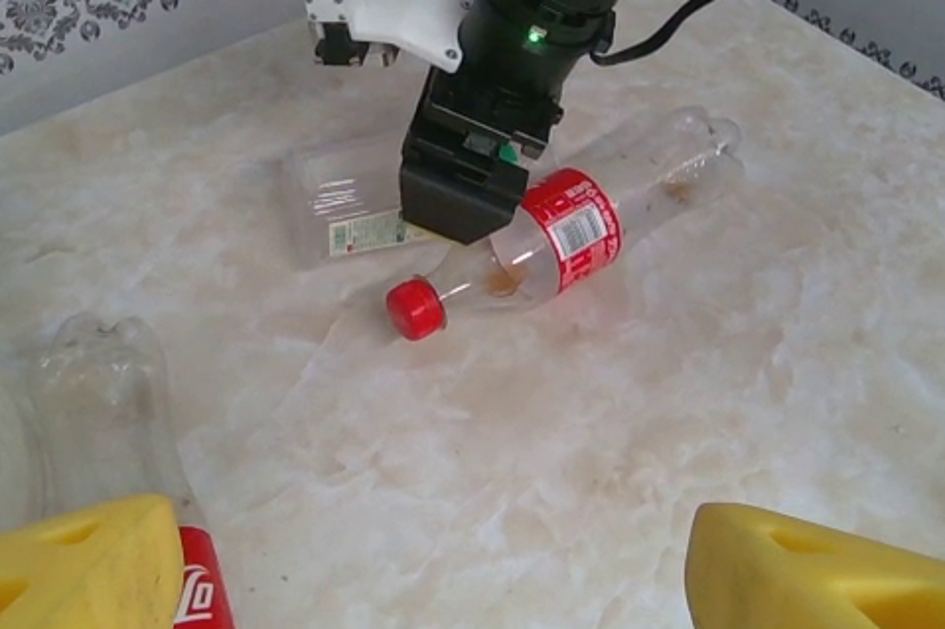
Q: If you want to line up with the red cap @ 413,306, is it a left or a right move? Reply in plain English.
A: The red cap @ 413,306 is positioned to the gripper's left.
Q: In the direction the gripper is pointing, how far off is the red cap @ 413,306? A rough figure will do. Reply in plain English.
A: The forward distance from the fingertips along the gripper's axis to the red cap @ 413,306 is 28 cm.
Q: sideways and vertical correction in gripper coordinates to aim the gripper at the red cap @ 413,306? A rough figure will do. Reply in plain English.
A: To line the gripper up with the red cap @ 413,306 in its own frame, it should move 1 cm to the left and 13 cm down.
